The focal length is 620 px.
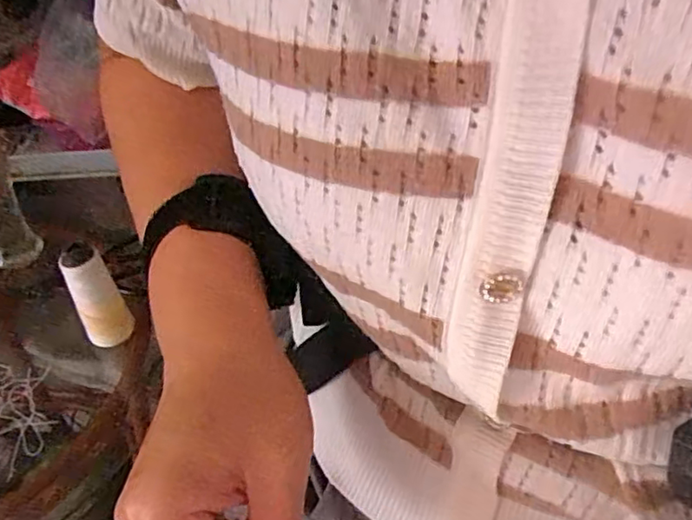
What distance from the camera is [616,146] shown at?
0.163 m

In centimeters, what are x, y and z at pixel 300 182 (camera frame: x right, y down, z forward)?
(-1.5, -2.4, 20.5)

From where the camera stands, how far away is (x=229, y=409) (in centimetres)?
22.2

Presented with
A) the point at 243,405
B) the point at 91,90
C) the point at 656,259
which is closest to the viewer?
the point at 656,259

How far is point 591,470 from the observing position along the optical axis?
0.235 metres

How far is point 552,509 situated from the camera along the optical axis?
237 mm

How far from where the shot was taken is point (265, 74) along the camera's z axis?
0.658 ft

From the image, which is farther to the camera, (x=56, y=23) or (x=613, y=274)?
(x=56, y=23)

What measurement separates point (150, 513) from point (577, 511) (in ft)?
0.521

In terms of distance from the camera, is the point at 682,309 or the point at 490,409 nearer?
the point at 682,309

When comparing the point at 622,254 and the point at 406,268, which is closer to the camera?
the point at 622,254

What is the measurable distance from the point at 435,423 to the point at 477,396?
2.82 inches

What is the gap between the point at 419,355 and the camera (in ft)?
0.750

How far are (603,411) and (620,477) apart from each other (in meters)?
0.050

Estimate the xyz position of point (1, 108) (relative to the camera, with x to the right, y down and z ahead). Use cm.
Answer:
(-45.9, -19.8, 82.0)

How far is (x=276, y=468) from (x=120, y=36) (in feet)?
0.709

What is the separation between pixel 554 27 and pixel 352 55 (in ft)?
0.175

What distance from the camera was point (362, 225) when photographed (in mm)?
198

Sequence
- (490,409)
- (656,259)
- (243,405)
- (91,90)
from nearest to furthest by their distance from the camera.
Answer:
(656,259) → (490,409) → (243,405) → (91,90)

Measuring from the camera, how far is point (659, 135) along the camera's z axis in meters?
0.153

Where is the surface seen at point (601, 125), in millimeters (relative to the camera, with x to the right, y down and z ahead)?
(63, -33, 163)

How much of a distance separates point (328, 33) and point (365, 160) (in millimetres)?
37

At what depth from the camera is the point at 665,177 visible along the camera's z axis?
15.5 cm
